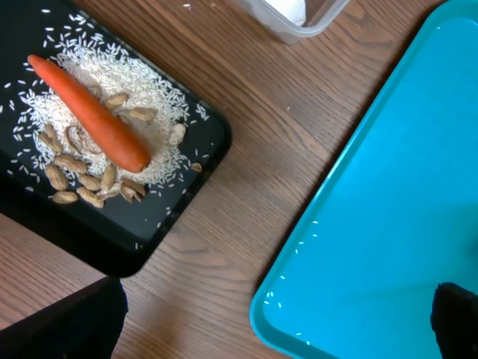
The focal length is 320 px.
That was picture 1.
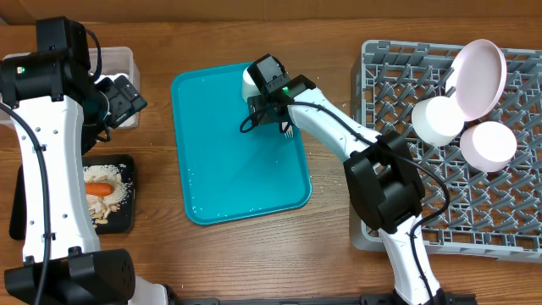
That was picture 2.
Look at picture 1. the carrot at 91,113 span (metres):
0.131
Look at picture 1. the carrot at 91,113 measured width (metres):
0.025
